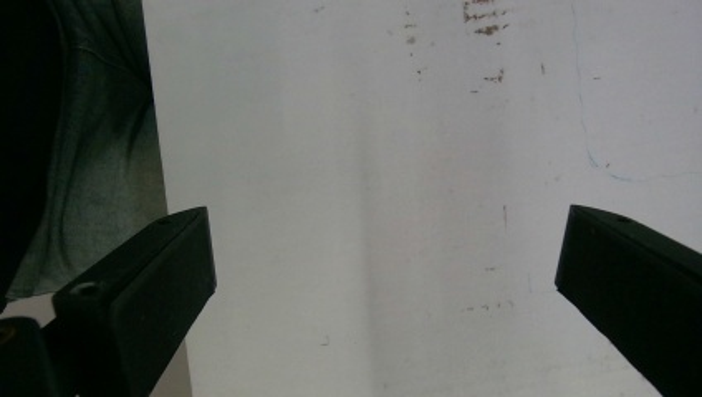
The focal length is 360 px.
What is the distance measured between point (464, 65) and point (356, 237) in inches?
5.60

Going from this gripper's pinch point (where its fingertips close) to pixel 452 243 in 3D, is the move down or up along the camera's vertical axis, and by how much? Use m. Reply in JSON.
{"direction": "down", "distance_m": 0.026}

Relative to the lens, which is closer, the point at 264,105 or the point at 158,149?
the point at 264,105

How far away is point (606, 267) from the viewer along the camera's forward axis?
80 mm

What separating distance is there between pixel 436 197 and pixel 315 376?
154mm

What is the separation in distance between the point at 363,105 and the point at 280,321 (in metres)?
0.164

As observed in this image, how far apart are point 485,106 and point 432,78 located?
42mm

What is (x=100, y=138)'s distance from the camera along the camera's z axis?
349 millimetres

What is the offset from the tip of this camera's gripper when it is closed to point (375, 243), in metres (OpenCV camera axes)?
(0.008, 0.026, 0.141)

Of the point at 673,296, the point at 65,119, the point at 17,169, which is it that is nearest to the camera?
the point at 673,296

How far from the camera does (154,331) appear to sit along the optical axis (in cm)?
6.9

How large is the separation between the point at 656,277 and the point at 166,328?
9.6 centimetres

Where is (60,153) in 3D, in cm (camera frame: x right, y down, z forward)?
(-26.2, -4.1, 32.3)

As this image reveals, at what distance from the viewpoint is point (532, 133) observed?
0.829ft

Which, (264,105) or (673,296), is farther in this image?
(264,105)

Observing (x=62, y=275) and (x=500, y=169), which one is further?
(x=62, y=275)

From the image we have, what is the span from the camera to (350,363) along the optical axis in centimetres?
25.6

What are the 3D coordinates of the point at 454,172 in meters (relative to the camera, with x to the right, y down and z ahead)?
(0.073, -0.018, 0.253)

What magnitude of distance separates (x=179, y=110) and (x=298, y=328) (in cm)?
17.5

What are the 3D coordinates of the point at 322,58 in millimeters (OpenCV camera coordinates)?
(-20, -97, 250)

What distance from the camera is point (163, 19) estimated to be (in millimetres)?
248

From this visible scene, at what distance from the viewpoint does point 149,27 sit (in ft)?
0.814

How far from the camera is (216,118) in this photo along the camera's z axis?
25.0cm

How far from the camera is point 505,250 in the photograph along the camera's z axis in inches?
10.02

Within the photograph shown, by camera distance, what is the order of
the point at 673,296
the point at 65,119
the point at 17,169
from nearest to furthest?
the point at 673,296, the point at 17,169, the point at 65,119

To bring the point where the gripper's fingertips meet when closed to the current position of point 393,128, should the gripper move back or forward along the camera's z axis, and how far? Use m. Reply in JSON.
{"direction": "forward", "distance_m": 0.139}

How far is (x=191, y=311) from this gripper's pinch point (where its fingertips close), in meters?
0.058
